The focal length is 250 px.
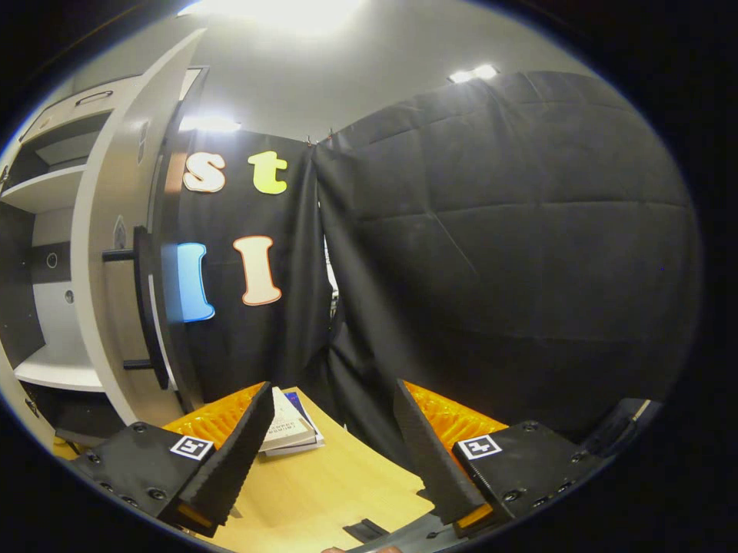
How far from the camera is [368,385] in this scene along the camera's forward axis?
94.3cm

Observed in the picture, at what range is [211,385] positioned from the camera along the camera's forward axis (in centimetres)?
71.6

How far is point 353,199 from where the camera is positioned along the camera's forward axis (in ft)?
3.048

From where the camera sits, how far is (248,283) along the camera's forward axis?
887 mm

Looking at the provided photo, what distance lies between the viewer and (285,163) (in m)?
1.058

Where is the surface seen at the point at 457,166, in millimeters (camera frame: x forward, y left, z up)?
(616, -271, 362)

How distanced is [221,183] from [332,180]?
0.497 metres

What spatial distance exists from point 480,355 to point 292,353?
0.775m

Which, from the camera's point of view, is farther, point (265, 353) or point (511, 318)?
point (265, 353)

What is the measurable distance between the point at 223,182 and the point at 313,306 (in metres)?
0.751

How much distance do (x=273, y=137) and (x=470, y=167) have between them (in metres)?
1.014

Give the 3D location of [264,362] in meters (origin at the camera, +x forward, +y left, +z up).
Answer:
(0.904, 0.435, -0.419)

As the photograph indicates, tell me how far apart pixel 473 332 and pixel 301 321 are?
723 mm

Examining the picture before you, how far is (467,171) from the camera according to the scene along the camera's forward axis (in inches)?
23.56

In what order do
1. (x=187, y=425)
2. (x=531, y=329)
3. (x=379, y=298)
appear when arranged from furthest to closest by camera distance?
1. (x=379, y=298)
2. (x=531, y=329)
3. (x=187, y=425)

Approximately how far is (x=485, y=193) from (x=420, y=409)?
2.106 feet

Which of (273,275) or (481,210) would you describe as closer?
(481,210)

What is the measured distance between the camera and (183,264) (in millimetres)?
637

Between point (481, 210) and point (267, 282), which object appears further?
point (267, 282)

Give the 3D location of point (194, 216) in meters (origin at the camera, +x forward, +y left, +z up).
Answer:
(0.731, 0.653, 0.272)

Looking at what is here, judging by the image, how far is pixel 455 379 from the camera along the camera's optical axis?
2.183 feet

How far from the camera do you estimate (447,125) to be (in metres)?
0.612

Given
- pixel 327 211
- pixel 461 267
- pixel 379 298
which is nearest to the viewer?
pixel 461 267
